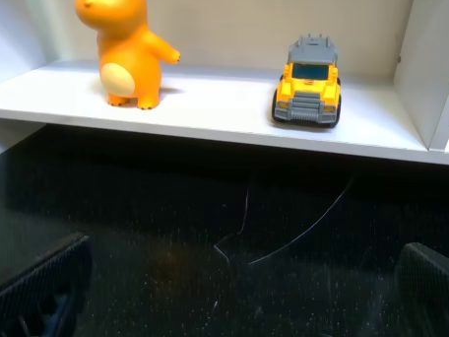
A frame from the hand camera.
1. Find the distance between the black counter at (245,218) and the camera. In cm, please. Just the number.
33.5
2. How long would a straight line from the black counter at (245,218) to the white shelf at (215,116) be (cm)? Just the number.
11.1
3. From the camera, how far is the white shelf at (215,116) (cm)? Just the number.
33.4
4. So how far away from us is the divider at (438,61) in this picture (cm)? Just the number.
27.2
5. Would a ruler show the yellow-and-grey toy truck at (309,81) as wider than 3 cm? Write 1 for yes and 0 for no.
1
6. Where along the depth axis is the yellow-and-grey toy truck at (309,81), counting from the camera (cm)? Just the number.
28.7
